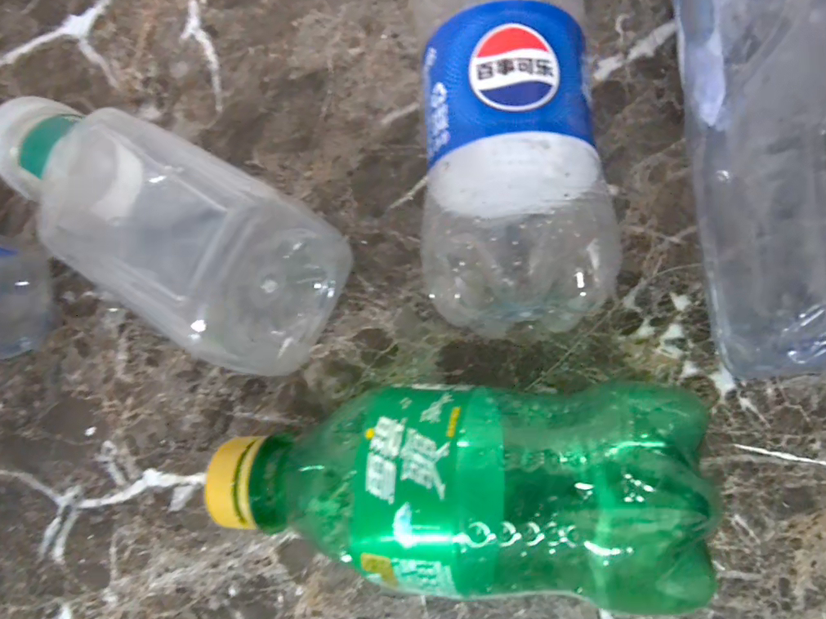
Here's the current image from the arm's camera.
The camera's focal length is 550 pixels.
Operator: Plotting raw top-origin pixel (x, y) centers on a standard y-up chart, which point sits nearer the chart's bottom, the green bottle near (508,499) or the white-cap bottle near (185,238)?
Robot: the white-cap bottle
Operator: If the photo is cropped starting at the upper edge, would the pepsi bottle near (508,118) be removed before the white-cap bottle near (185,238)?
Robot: yes
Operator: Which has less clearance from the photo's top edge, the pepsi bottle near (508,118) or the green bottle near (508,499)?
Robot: the pepsi bottle
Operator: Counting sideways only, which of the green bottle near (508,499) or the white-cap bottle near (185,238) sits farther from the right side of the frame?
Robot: the white-cap bottle
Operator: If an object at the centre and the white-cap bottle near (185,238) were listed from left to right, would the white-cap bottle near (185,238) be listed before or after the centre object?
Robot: before
